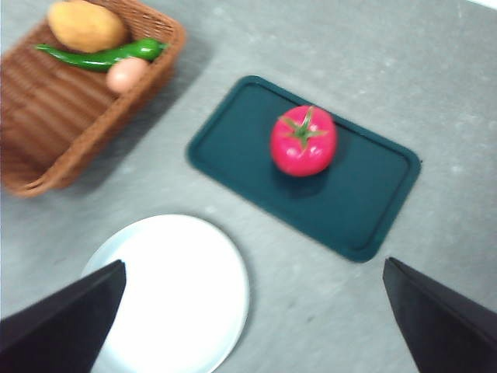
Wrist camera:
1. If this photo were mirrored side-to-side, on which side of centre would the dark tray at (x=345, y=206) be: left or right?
Left.
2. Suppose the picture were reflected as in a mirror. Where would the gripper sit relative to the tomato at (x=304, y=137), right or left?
Right.
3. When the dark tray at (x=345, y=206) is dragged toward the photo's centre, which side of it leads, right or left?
Left.
